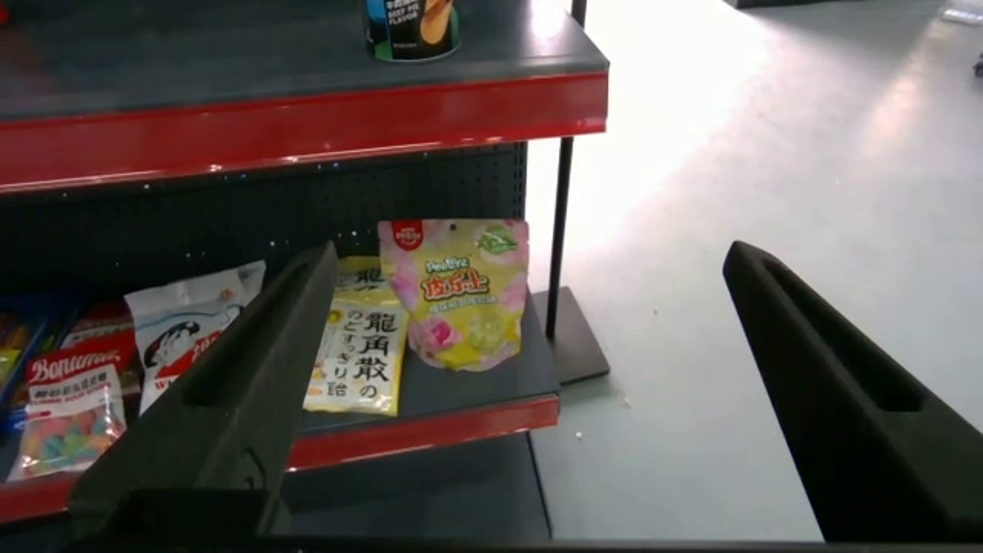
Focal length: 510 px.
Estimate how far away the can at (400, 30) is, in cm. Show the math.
Actual span ≈ 6.0 cm
Edge pixels: (366, 30), (458, 30)
Span in the image = 458 − 366 = 92 px
Distance = focal length × actual span ÷ span in the image = 510 × 6.0 ÷ 92 = 33.3 cm
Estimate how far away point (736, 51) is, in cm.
260.5
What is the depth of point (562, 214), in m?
1.026
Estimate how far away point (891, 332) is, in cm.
140.0
